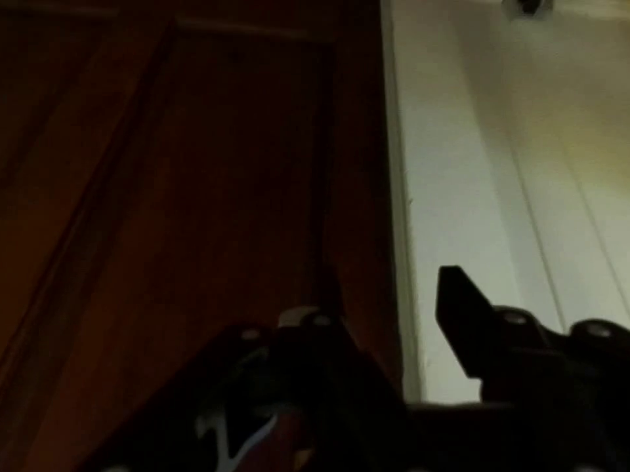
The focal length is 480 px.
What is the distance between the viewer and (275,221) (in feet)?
1.925

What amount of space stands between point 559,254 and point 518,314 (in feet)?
1.507

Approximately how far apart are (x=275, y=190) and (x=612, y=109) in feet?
1.676

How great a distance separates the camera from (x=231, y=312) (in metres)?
0.509

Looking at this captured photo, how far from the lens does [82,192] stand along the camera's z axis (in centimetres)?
58.0

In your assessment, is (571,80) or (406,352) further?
(571,80)

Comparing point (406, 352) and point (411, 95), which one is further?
point (411, 95)

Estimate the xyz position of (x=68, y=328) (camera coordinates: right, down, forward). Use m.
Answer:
(-0.247, 0.093, 0.477)

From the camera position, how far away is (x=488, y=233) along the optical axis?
54.4cm

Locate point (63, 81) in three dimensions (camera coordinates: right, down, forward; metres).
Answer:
(-0.377, -0.232, 0.717)

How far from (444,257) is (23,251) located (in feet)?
1.500

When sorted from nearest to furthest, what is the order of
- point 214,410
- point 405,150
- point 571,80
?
point 214,410
point 405,150
point 571,80

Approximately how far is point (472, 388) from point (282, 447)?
0.179m

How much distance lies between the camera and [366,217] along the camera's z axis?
601mm

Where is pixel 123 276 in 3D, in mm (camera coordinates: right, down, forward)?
(-209, 44, 521)

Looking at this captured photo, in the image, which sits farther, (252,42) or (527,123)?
(252,42)

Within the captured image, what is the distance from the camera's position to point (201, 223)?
0.576 metres

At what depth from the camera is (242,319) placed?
50.5 centimetres

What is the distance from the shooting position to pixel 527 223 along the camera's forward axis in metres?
0.561

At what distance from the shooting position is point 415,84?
70.2 cm

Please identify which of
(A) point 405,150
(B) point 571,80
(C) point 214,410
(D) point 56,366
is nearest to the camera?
(C) point 214,410

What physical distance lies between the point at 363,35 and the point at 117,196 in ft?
1.762

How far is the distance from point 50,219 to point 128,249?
10.2 cm
